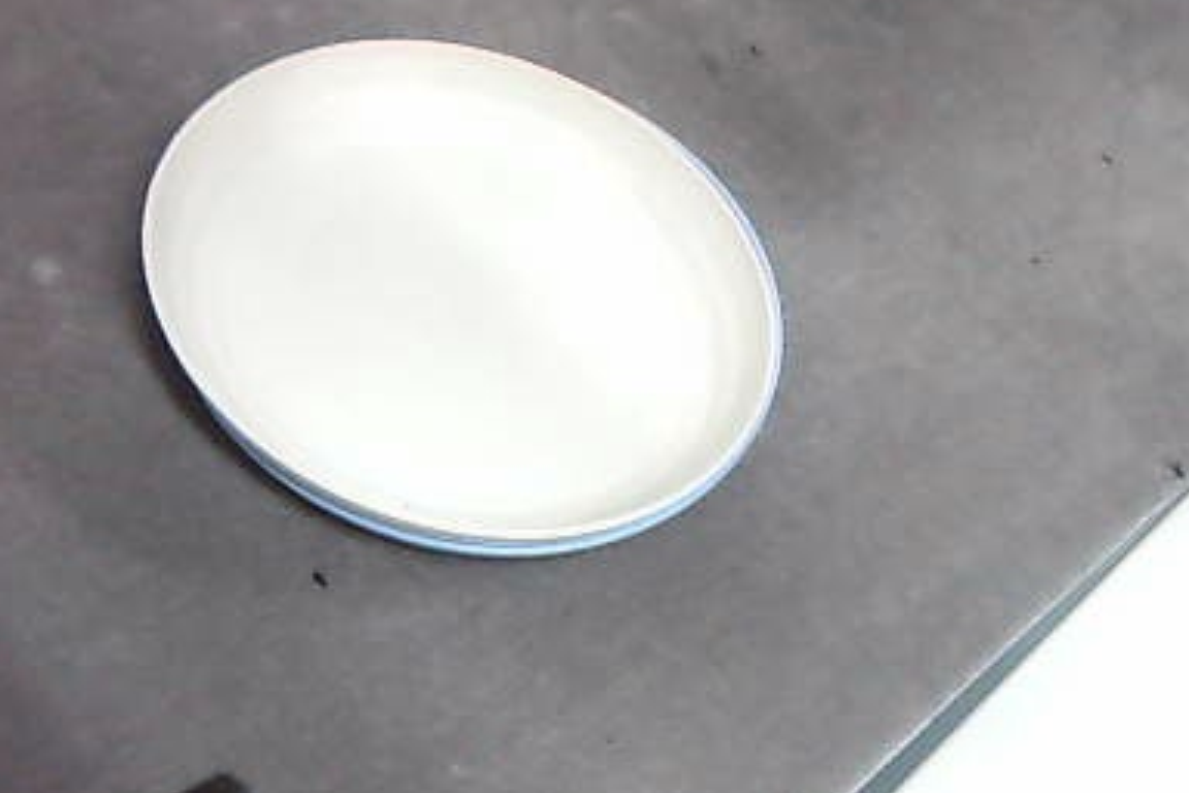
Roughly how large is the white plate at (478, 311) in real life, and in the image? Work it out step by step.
Actual span ≈ 21.5 cm
Edge pixels: (165, 152), (747, 443)
Span in the image = √((747 − 165)² + (443 − 152)²) = 651 px
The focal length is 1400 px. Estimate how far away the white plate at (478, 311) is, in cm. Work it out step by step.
Depth = focal length × actual span ÷ span in the image = 1400 × 21.5 ÷ 651 = 46.2 cm
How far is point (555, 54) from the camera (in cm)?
55.9
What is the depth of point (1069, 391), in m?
0.553
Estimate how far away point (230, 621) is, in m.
0.407
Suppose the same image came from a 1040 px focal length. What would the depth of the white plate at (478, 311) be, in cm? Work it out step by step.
Depth = focal length × actual span ÷ span in the image = 1040 × 21.5 ÷ 651 = 34.3 cm
